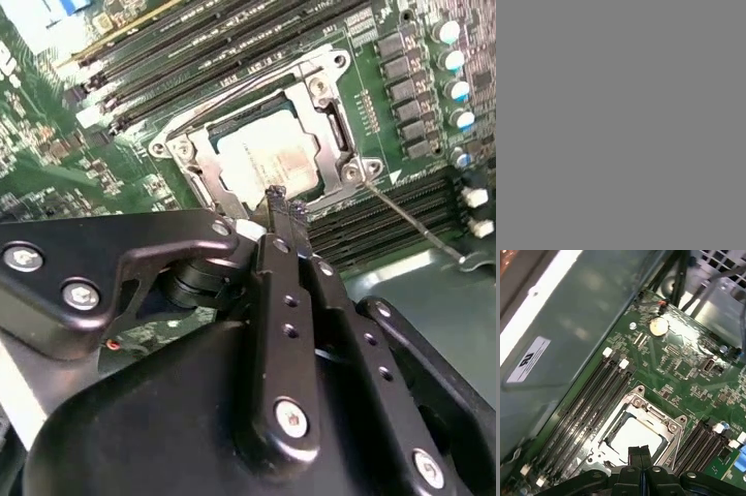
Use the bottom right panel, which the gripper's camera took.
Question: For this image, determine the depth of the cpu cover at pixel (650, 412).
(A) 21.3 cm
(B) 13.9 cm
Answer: (A) 21.3 cm

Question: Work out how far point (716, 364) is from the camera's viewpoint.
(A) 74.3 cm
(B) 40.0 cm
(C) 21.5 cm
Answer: (C) 21.5 cm

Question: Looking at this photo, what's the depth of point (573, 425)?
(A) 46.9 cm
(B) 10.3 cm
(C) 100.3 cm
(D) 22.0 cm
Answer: (D) 22.0 cm

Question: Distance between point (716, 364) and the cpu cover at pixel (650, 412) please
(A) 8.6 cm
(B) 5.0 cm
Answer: (A) 8.6 cm

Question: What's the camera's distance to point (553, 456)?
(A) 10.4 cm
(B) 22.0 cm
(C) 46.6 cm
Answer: (B) 22.0 cm

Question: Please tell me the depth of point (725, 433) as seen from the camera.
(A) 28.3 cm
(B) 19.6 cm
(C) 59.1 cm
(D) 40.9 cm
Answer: (B) 19.6 cm

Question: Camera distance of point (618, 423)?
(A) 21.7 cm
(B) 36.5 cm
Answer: (A) 21.7 cm

